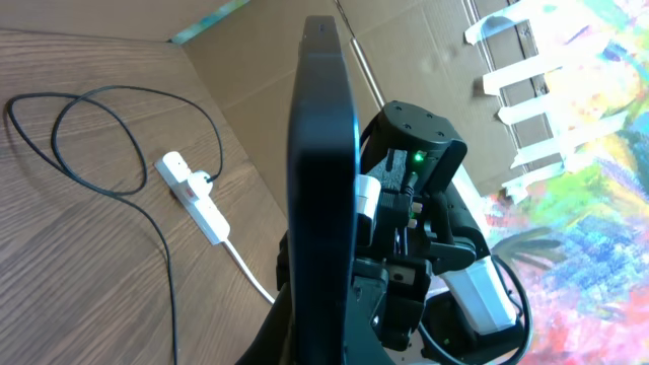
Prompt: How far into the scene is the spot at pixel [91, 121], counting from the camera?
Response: It's about 53.5 centimetres away.

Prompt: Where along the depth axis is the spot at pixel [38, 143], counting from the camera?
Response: The camera is 43.8 centimetres from the spot at pixel [38, 143].

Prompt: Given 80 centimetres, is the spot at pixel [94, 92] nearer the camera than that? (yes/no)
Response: yes

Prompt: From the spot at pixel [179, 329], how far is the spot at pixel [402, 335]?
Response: Looks like 42.9 centimetres.

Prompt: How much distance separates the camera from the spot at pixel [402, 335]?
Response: 22.3 centimetres or so.

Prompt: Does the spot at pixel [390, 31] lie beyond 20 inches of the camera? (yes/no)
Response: yes

